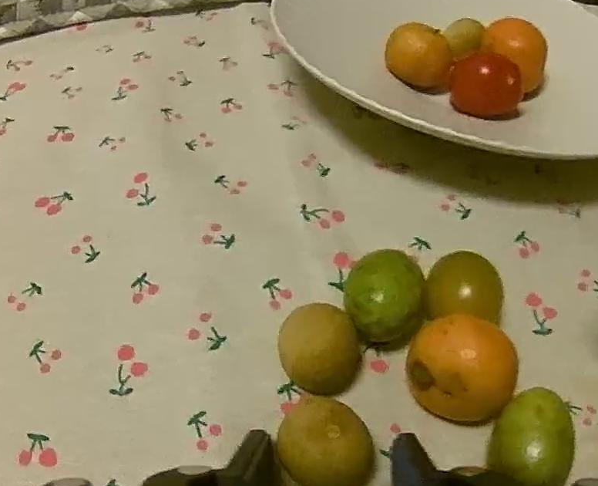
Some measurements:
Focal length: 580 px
In three-dimensional space, how far apart are the spot at pixel (65, 266) and the spot at pixel (492, 211) (mm)? No need to be exact. Tell me briefly. Looks like 175 mm.
The spot at pixel (440, 451) and the spot at pixel (56, 231): which of them is farther from the lens? Tell me briefly. The spot at pixel (56, 231) is further away.
Would the spot at pixel (133, 127) be farther from the viewpoint than the spot at pixel (65, 266)? Write 1 for yes and 0 for no. 1
What's the distance to the spot at pixel (353, 323) from the camera position (mm)? No need to be exact. Tell me briefly. About 184 mm from the camera.
how far is the spot at pixel (353, 323) from the spot at pixel (133, 127) in real life
Answer in mm. No need to be exact. Tell me briefly. Just about 146 mm.
